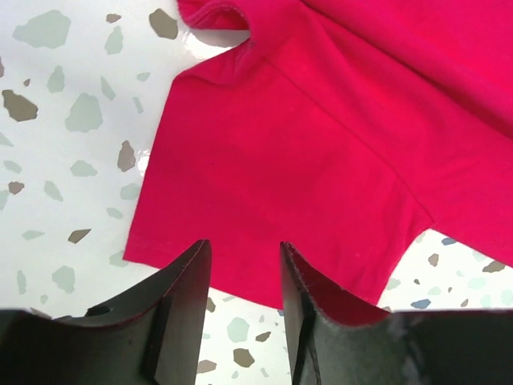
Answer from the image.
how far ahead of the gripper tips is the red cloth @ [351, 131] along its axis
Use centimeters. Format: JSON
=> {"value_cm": 9.1}
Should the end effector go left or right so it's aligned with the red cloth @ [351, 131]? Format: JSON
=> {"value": "right"}
